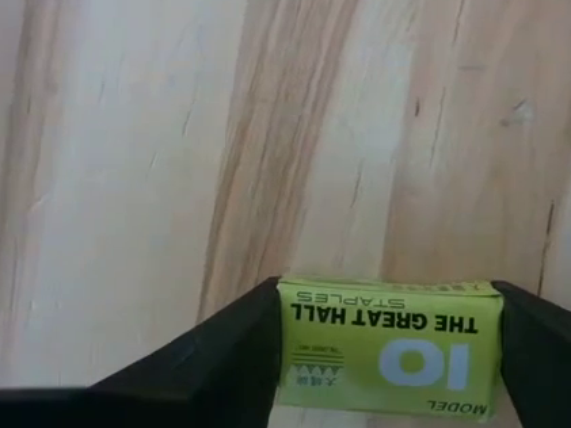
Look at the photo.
What distance is the surface at (x=285, y=354) from the camera at, in meters?
Answer: Maybe 0.093 meters.
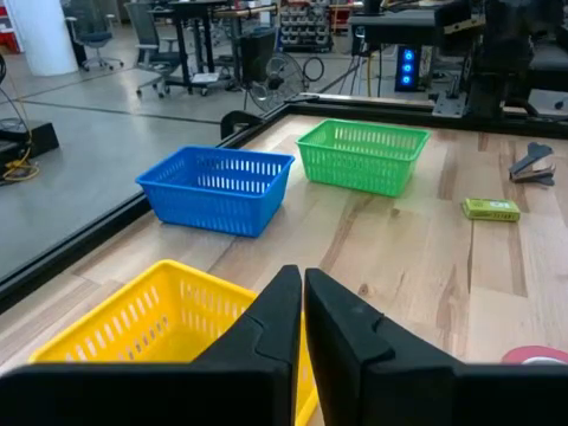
What distance is the surface at (x=255, y=76) from the camera at, in meters?
Answer: Maybe 3.153 meters.
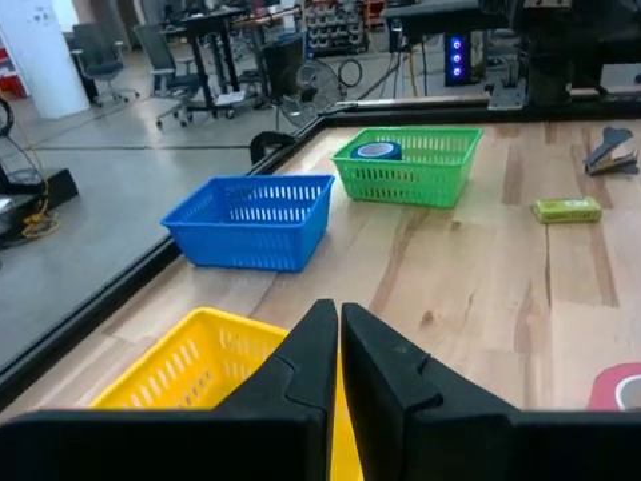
What distance is the surface at (x=472, y=409) from the camera at, in meters?
Answer: Maybe 0.058 meters.
